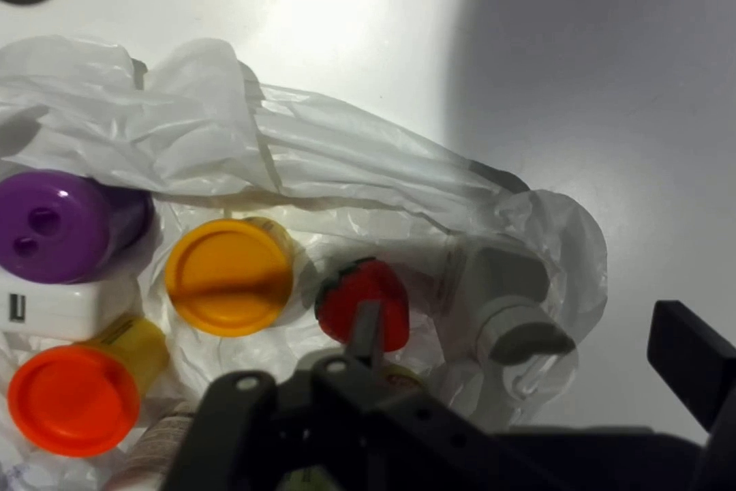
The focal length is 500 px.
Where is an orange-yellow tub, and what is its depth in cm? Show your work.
Pixel: (230, 275)
Endpoints: (164, 277), (293, 277)
Span in pixels = 293 − 164 = 129 px
Actual span ≈ 5.2 cm
Distance = focal length × actual span / span in pixels = 500 × 5.2 / 129 = 20.2 cm
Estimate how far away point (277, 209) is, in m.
0.26
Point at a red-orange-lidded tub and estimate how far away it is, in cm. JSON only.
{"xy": [74, 400], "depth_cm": 21.8}
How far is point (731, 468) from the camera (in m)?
0.08
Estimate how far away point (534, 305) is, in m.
0.18
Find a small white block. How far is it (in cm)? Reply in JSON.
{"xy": [61, 307], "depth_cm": 21.3}
